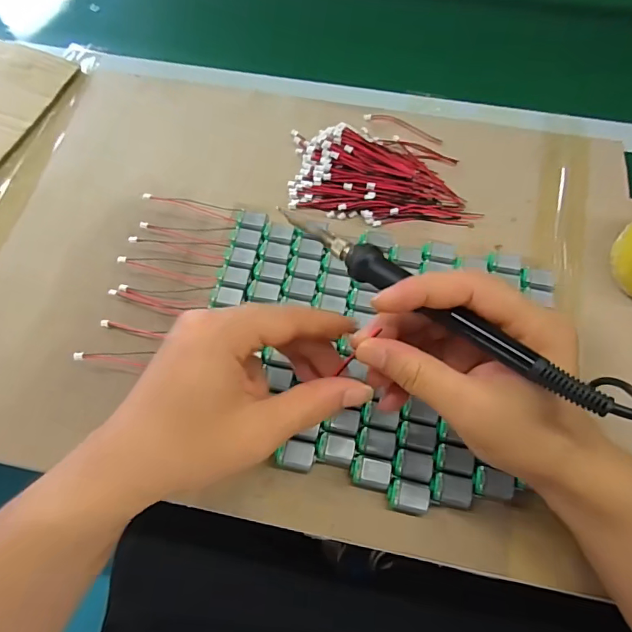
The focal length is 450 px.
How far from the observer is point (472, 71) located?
1155mm

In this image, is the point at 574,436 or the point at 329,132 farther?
the point at 329,132

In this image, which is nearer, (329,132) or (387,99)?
(329,132)

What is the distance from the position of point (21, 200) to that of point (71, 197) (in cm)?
5.0

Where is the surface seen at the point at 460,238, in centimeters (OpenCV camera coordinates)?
(12.8, -6.9, 39.8)

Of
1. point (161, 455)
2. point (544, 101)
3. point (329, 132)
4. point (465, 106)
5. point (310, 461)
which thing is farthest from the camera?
point (544, 101)

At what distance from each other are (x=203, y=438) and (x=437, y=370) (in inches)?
4.66

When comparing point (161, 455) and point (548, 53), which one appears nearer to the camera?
point (161, 455)

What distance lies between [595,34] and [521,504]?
1116 millimetres

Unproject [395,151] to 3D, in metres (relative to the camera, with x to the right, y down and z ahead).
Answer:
(0.077, -0.159, 0.433)

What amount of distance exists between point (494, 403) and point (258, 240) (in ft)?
0.791

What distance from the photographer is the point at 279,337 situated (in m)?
0.233

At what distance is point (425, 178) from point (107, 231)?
297 mm

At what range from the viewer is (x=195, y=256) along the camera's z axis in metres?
0.398

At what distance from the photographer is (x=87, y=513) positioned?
204mm

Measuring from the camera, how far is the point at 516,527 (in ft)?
0.981

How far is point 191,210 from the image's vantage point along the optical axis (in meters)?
0.411

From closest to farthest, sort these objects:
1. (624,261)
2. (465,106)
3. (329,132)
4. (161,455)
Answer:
(161,455)
(624,261)
(329,132)
(465,106)

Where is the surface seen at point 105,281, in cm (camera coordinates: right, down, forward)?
(-18.0, -2.9, 38.3)

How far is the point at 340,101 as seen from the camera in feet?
1.556

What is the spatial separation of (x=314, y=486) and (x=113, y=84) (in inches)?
18.24

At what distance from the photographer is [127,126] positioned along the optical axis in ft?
1.510

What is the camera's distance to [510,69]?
1115mm
